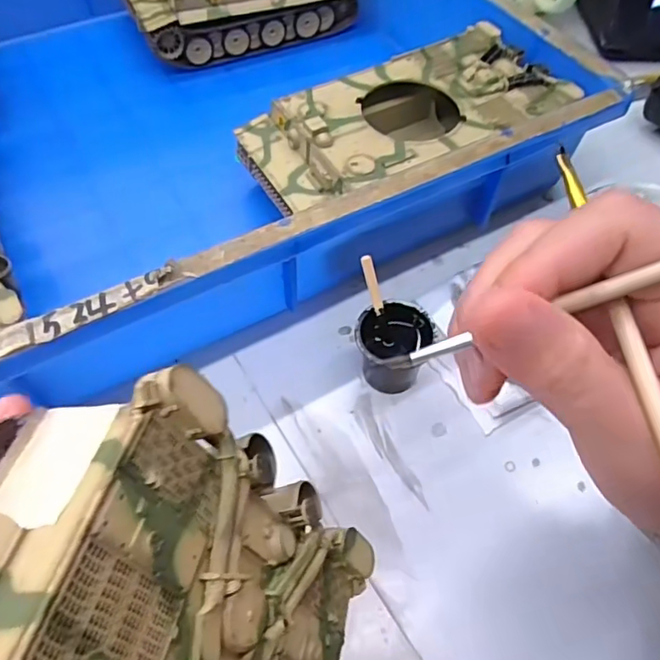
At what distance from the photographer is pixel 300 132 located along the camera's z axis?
0.994ft

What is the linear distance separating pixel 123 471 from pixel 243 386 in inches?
7.04

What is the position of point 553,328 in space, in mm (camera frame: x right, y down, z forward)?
(53, 0, 132)

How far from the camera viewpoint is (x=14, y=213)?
0.331 metres

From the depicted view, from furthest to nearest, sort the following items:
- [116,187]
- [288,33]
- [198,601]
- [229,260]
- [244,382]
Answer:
[288,33] → [116,187] → [244,382] → [229,260] → [198,601]

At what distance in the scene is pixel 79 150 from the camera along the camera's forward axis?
374 mm

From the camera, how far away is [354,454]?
26.1cm

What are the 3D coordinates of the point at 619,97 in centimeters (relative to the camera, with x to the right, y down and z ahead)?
(15.2, -12.2, 29.5)

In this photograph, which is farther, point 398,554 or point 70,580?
point 398,554

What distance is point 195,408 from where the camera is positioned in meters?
0.116

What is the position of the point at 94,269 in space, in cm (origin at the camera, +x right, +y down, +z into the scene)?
(-13.2, -3.4, 31.5)

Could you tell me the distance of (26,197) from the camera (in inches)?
13.43

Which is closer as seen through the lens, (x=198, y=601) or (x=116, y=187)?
(x=198, y=601)

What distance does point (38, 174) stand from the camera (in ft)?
1.164

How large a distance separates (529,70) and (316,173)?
147mm

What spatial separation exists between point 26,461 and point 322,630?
8.4 cm

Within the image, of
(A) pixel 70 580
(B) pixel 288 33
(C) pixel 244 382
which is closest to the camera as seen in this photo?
(A) pixel 70 580

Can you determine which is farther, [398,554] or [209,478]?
[398,554]

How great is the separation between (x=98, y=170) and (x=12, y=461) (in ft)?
0.989

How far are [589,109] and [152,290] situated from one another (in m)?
0.235

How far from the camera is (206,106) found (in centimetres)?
40.2

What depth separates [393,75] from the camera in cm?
33.0

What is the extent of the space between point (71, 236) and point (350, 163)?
169 millimetres
